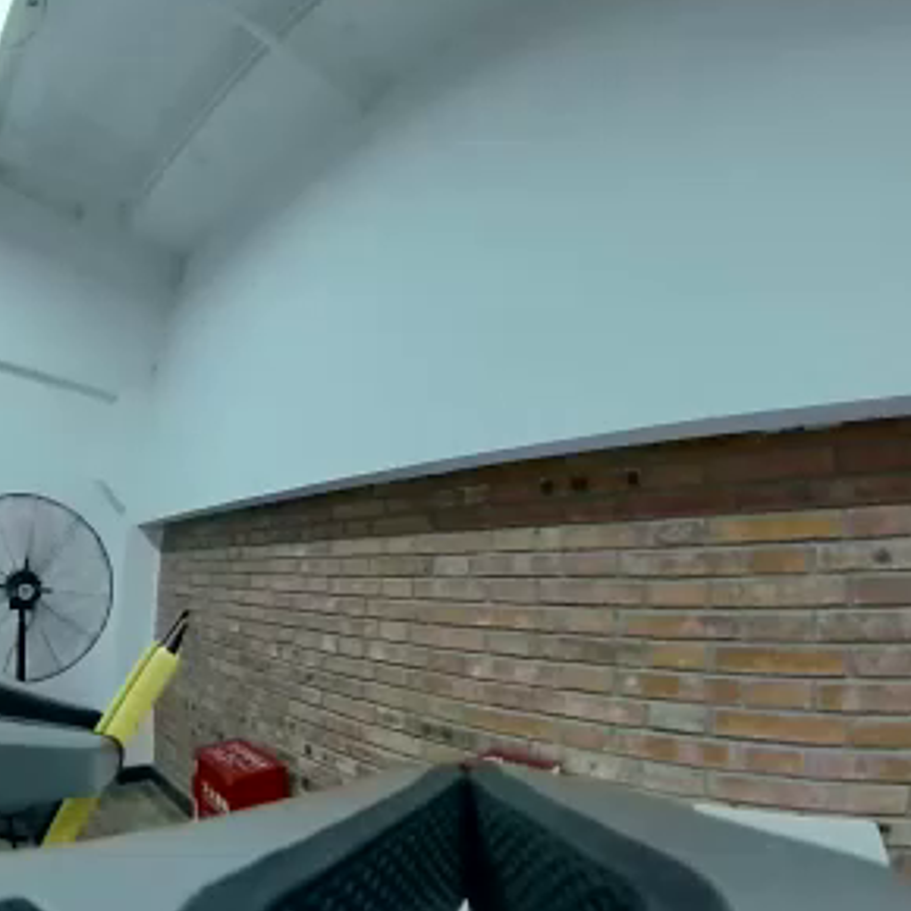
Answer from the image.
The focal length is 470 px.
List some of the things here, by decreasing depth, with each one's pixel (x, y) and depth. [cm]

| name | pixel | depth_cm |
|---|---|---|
| red box | [237, 774] | 125.6 |
| yellow folded floor sign | [158, 664] | 19.5 |

